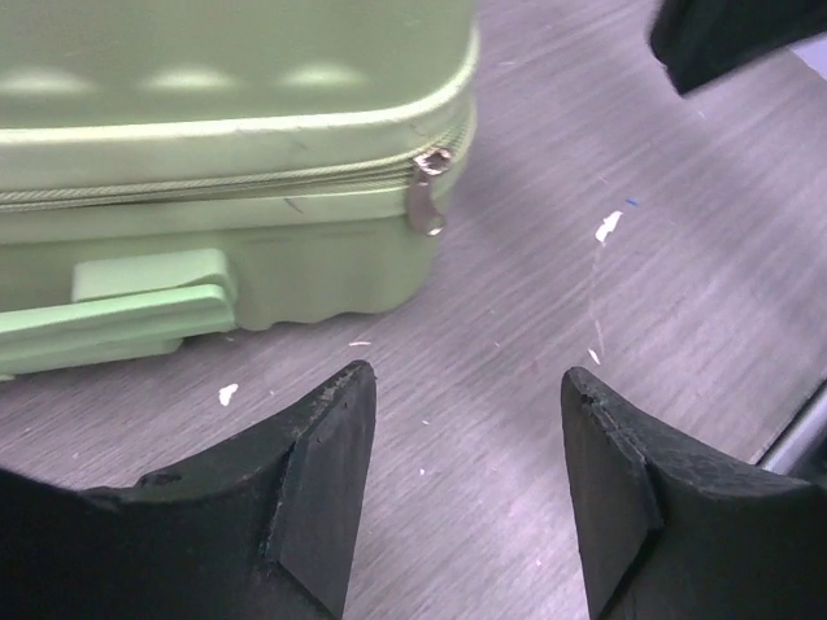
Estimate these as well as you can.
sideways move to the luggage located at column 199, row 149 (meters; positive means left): 0.069
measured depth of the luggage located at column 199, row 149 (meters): 0.144
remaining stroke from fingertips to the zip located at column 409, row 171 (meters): 0.065
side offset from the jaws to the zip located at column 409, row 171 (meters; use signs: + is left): 0.018
